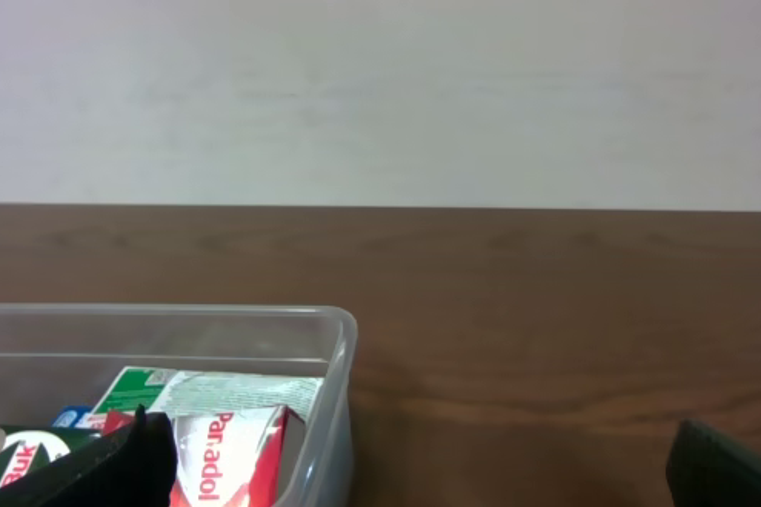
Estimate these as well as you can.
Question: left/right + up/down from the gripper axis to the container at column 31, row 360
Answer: 24.4 centimeters left, 10.6 centimeters down

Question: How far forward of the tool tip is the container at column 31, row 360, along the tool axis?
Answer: 18.4 centimeters

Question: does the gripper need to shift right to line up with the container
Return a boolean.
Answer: false

